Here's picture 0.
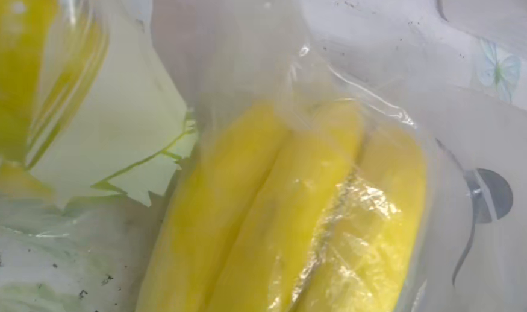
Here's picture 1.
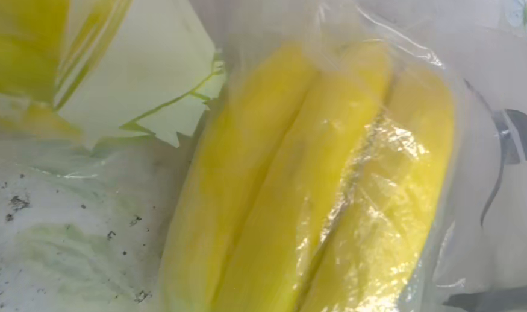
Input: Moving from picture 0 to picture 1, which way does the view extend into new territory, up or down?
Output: down
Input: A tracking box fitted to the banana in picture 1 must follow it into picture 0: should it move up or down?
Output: down
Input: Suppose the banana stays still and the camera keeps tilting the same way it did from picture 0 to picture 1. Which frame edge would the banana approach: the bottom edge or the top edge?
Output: the top edge
